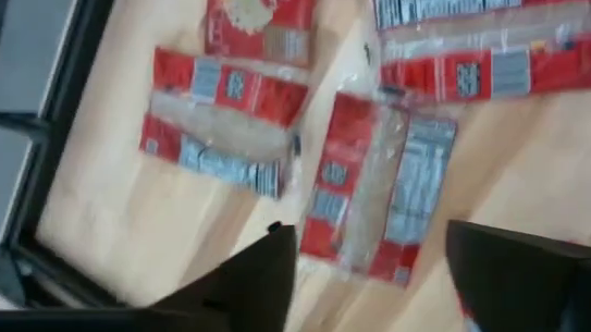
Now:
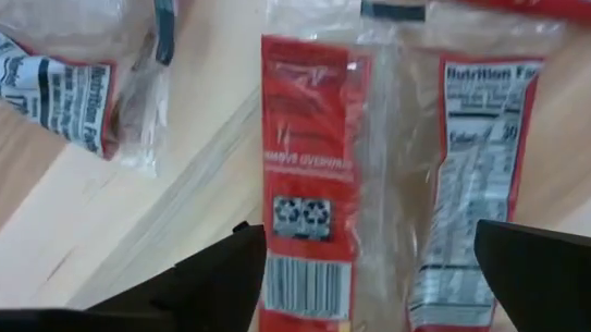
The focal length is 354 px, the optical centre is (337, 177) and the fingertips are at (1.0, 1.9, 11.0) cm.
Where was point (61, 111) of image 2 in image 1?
[262, 184]
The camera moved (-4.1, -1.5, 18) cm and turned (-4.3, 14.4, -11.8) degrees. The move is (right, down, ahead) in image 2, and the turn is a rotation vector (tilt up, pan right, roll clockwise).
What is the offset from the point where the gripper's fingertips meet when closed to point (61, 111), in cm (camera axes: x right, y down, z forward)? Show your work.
In image 1: (262, 184)
Lens distortion: small
With the camera's turn undone = (262, 184) rotated by (4.3, -14.4, 11.8) degrees = (165, 130)
Shift in x = 165 - 61 = 104 px
Pixels from centre = 165 - 337 = -172 px
Depth = (focal length × move right - pixels from centre × move ahead) / shift = (354 × (-4.1) - (-172) × 18) / 104 = (-1451.4 - (-3096)) / 104 = 1644.6 / 104 = 15.8 cm
Right of the camera ≈ -12.5 cm
Down from the camera ≈ -3.0 cm
Offset = (right, down, depth) - fingertips = (-12.5, -3.0, 15.8) - (1.0, 1.9, 11.0) = (-13.5, -4.9, 4.8) cm
Between the fingers? no
